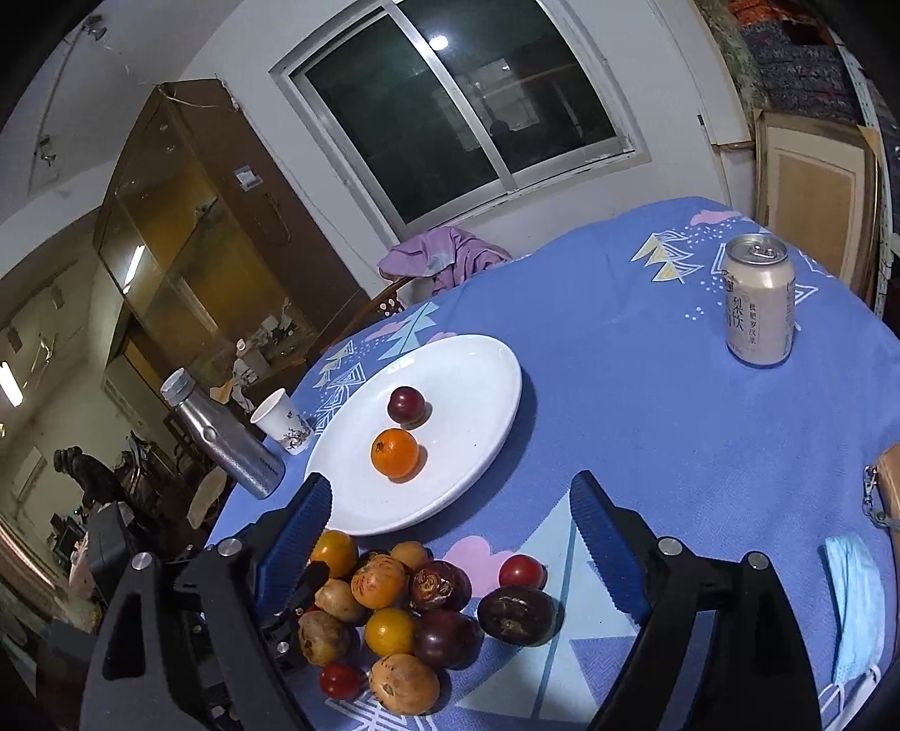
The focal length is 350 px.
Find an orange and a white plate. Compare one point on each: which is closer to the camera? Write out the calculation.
Orange: at (395, 450), depth ≈ 29.9 cm
White plate: at (470, 377), depth ≈ 37.4 cm
Comparison: 29.9 < 37.4
Closer to the camera: orange
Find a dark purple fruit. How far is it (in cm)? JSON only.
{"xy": [517, 615], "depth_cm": 15.0}
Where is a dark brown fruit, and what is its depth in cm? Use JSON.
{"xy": [439, 585], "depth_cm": 19.9}
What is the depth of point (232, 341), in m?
1.561
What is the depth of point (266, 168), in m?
1.121
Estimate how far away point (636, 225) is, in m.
0.455
